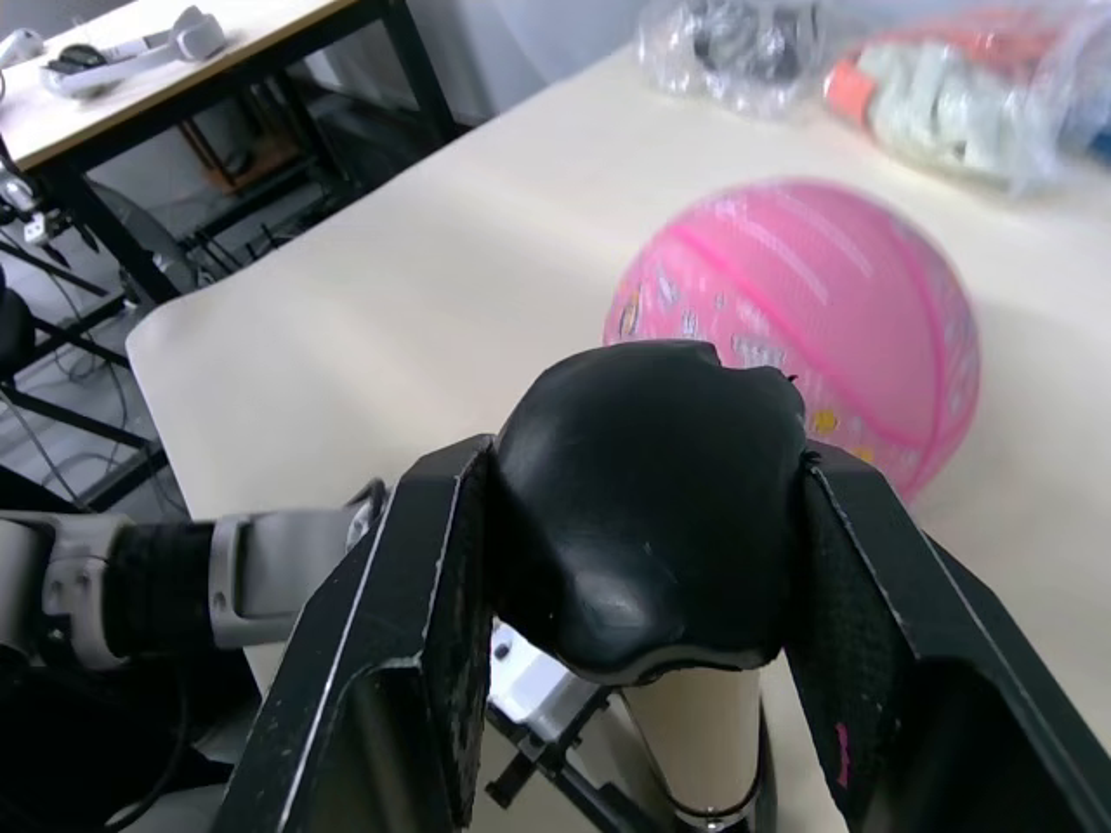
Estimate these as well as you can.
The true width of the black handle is 3.7 cm.
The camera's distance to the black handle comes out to 7.5 cm.
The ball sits 27.4 cm from the camera.
